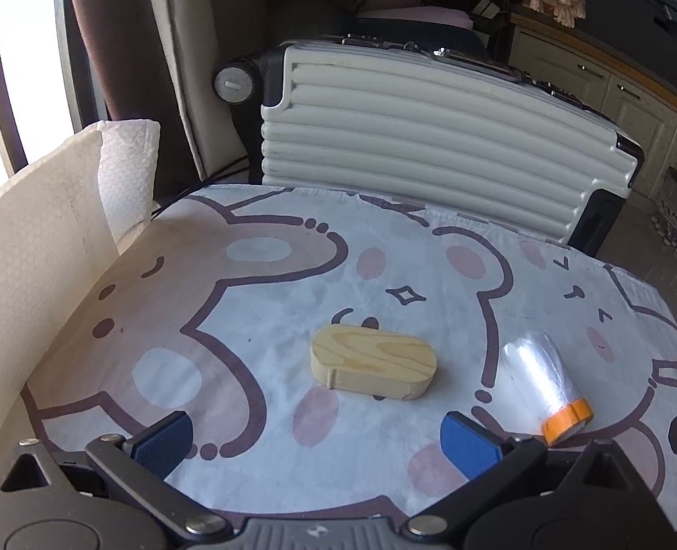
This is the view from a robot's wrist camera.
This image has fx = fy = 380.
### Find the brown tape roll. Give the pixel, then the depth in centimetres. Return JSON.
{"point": null, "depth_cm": null}

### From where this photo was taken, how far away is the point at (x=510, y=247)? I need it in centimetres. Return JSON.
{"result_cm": 42}

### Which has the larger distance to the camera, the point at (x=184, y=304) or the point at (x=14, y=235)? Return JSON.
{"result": "point at (x=184, y=304)"}

